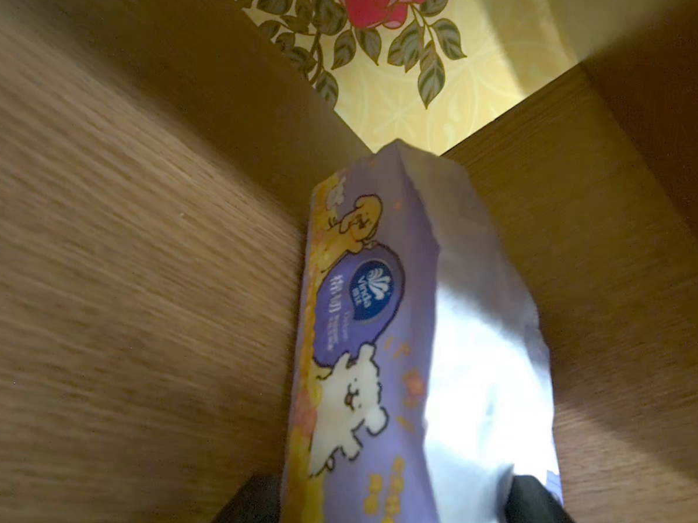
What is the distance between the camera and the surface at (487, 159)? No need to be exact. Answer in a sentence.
I'd estimate 254 mm.

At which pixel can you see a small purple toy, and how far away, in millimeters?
No small purple toy in view, so I can't say.

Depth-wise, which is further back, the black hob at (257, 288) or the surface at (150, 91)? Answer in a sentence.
I can't answer that: there isn't a black hob in the photo.

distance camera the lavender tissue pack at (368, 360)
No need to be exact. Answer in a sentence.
That's 104 mm.

